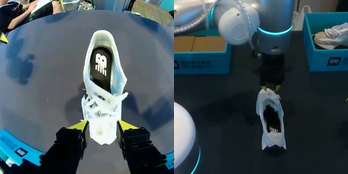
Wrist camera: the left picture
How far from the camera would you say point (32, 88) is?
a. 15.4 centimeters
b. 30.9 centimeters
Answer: b
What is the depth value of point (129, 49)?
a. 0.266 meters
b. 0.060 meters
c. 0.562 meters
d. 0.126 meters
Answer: a
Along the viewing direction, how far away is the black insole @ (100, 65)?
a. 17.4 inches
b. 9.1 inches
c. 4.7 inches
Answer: b
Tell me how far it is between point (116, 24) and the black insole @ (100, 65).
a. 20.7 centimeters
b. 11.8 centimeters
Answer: a
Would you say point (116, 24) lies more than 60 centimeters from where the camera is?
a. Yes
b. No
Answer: b
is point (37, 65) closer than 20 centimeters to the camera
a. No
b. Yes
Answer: a
